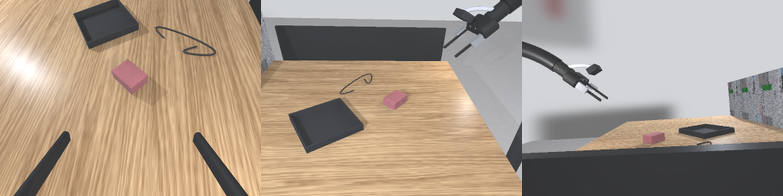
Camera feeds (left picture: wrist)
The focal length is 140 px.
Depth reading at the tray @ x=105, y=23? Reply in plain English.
In this image, the depth of the tray @ x=105, y=23 is roughly 19 in.

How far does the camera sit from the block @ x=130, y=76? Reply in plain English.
The distance from the camera to the block @ x=130, y=76 is 13 in.

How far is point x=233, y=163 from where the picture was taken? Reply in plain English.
The distance from the camera to point x=233, y=163 is 10 in.

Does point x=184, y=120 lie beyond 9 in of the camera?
Yes.

